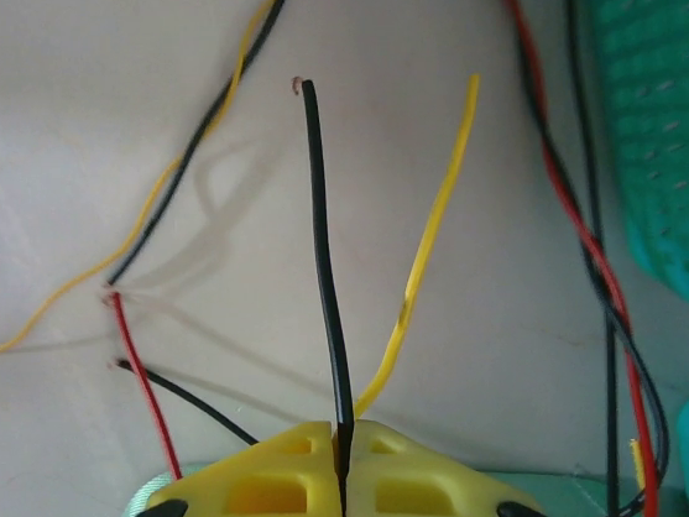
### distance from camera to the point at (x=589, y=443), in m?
0.238

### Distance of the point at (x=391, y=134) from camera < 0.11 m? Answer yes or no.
No

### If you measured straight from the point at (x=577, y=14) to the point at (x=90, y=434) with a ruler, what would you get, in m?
0.258

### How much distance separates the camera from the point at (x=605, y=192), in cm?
21.5

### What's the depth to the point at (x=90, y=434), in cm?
19.0

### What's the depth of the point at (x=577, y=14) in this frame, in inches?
7.8

